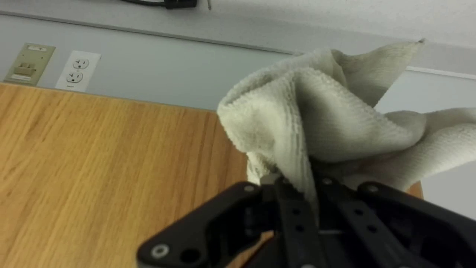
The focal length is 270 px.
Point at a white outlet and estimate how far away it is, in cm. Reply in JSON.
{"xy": [80, 67], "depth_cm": 64.8}
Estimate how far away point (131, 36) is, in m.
0.697
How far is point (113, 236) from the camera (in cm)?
15.8
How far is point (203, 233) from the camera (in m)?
0.092
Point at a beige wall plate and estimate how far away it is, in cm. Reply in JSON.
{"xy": [25, 72], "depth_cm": 63.1}
